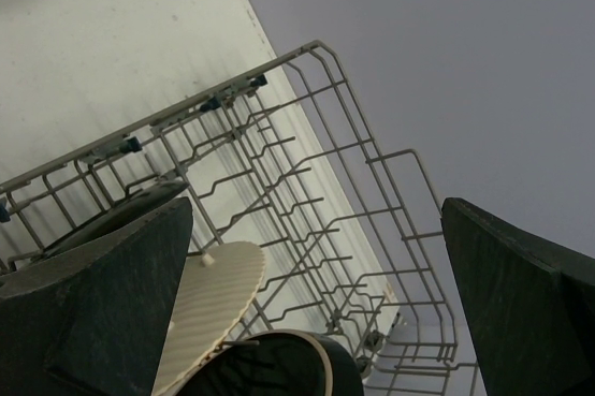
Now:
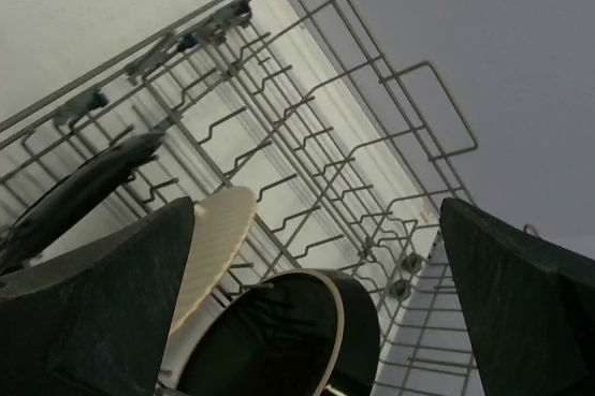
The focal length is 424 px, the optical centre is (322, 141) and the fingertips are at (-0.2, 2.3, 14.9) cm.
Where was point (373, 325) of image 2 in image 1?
[358, 387]
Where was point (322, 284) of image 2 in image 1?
[309, 345]
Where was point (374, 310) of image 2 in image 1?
[359, 373]
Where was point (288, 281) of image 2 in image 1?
[272, 340]
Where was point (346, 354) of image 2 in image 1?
out of view
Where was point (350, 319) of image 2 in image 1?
[337, 380]
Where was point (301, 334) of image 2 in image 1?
[281, 394]
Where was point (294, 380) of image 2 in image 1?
out of view
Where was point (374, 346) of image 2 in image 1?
out of view
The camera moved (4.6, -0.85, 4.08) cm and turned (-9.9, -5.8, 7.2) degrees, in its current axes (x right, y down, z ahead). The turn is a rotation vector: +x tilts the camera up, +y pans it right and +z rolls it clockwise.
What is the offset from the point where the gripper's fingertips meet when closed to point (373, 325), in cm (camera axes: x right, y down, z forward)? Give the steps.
Same point in image 1: (358, 387)
Lens distortion: small
Corrected for the turn = (358, 387) rotated by (9.9, 5.8, -7.2) degrees = (422, 292)
Shift in x = 422 - 373 = 49 px
Pixels from centre = 422 - 322 = 100 px
Depth = (focal length * move right - pixels from centre * move ahead) / shift = (424 * 4.6 - 100 * 4.08) / 49 = (1950.4 - 408) / 49 = 1542.4 / 49 = 31.5 cm
Right of the camera ≈ 3.8 cm
Down from the camera ≈ 13.8 cm
From the fingertips = (right, down, depth) - fingertips = (3.8, 13.8, 31.5) - (-0.2, 2.3, 14.9) = (4.0, 11.5, 16.6) cm
If I closed now, would that point be between the fingertips? no
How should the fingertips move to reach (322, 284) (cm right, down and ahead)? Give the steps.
Same point in image 1: (309, 345)
Lens distortion: small
Corrected for the turn = (309, 345) rotated by (9.9, 5.8, -7.2) degrees = (371, 259)
Shift in x = 371 - 322 = 49 px
Pixels from centre = 371 - 322 = 49 px
Depth = (focal length * move right - pixels from centre * move ahead) / shift = (424 * 4.6 - 49 * 4.08) / 49 = (1950.4 - 199.92) / 49 = 1750.48 / 49 = 35.7 cm
Right of the camera ≈ 0.1 cm
Down from the camera ≈ 12.2 cm
From the fingertips = (right, down, depth) - fingertips = (0.1, 12.2, 35.7) - (-0.2, 2.3, 14.9) = (0.3, 9.9, 20.8) cm
If I closed now, would that point be between the fingertips? no
